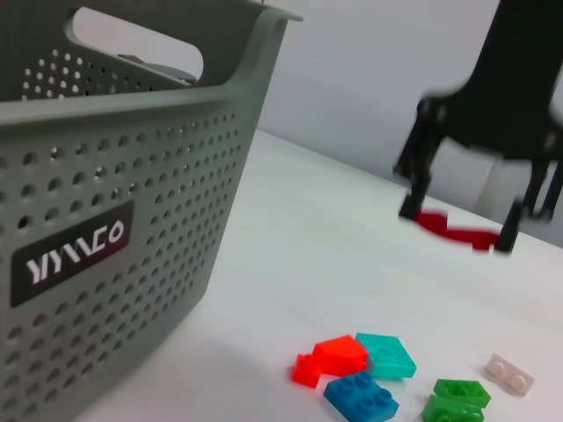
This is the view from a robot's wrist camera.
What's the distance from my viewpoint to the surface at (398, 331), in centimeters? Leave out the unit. 40.7
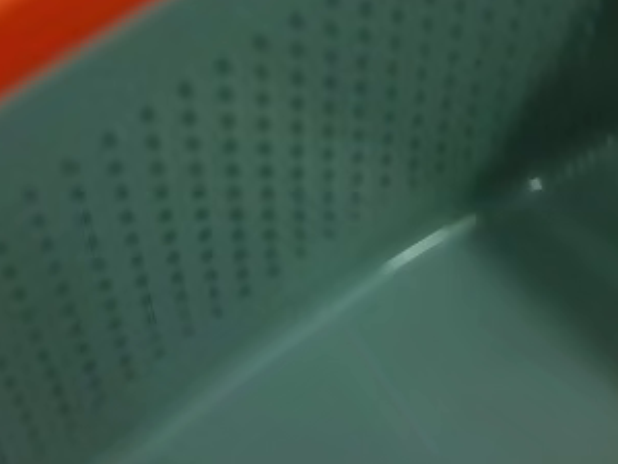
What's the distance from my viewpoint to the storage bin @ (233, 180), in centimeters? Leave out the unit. 30.4
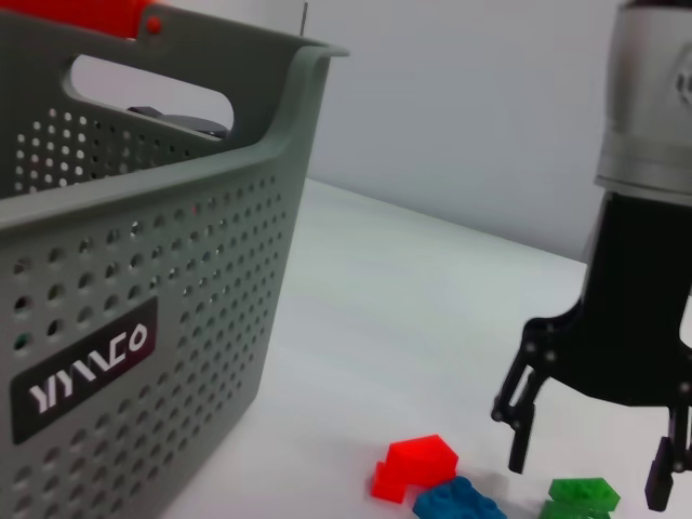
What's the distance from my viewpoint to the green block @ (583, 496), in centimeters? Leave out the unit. 33.1
